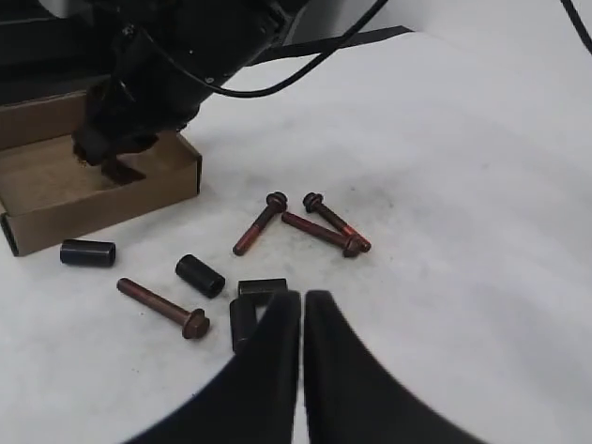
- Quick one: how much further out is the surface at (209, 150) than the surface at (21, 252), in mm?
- around 137 mm
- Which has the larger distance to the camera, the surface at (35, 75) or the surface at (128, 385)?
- the surface at (35, 75)
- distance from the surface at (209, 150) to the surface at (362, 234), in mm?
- around 182 mm
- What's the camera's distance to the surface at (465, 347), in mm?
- around 320 mm
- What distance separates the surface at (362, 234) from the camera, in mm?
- around 398 mm
